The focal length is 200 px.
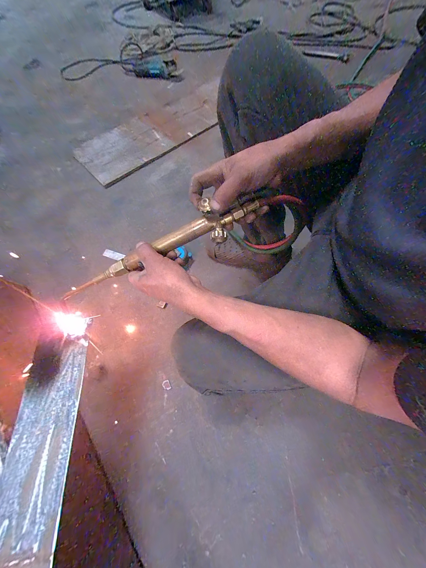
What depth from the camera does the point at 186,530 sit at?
43.7 cm

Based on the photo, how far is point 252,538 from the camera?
1.433 feet

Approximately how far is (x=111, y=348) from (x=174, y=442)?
0.303 metres

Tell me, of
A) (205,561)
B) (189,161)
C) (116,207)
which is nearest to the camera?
(205,561)

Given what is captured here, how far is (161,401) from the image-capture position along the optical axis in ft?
1.767

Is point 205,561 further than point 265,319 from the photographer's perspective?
Yes

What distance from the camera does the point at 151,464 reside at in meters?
0.488

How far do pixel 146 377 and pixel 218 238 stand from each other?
455mm

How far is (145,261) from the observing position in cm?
30.5

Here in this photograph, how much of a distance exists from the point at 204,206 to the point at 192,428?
1.716ft

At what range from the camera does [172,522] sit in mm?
442

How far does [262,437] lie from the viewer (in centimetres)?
50.5

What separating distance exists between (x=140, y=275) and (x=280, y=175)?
0.260 metres

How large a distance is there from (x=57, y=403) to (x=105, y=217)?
656mm

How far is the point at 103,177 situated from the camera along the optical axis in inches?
35.60

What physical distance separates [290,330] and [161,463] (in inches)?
19.12

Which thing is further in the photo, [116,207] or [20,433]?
[116,207]

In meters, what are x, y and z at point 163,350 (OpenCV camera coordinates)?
(-0.143, 0.191, 0.591)

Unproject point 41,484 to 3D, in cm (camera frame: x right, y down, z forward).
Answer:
(-26.1, 30.5, 31.2)

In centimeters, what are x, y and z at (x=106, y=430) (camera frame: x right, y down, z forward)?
(-26.1, 36.1, 50.3)

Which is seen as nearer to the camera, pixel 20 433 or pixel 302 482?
pixel 20 433

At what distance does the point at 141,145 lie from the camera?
0.996 m

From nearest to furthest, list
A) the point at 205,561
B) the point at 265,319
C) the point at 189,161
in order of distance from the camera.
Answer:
1. the point at 265,319
2. the point at 205,561
3. the point at 189,161
